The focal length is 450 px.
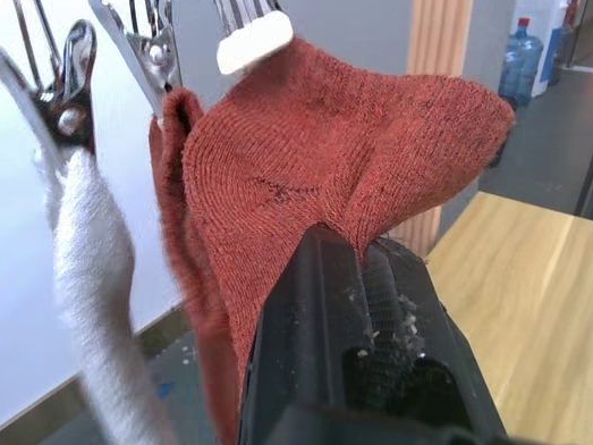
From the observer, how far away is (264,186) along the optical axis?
0.114m

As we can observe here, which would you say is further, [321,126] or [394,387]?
[321,126]

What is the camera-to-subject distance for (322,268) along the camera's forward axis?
71 mm

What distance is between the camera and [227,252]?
0.113 meters

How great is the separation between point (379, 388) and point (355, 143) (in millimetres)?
63

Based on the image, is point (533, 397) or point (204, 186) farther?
point (533, 397)

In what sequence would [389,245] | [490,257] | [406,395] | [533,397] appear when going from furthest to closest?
[490,257] → [533,397] → [389,245] → [406,395]

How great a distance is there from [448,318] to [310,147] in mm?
59

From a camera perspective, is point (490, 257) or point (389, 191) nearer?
point (389, 191)

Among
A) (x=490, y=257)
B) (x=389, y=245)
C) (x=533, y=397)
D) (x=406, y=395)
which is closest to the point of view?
(x=406, y=395)

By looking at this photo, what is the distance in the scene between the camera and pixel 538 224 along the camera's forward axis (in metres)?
0.469

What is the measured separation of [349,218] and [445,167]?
23mm

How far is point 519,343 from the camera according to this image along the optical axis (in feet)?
1.158

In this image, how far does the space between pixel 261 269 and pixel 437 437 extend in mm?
63

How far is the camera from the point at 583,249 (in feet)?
1.399

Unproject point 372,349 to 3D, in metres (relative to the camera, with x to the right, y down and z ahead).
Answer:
(0.011, 0.018, 0.064)

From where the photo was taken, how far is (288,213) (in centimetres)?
10.9

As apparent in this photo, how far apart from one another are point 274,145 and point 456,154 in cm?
4.4

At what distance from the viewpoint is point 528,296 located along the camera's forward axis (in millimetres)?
390

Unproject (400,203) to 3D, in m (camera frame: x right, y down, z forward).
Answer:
(0.022, -0.004, 0.094)

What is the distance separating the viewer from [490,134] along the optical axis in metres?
0.096

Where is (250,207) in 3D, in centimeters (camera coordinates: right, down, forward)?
(-1.2, -0.4, 11.3)
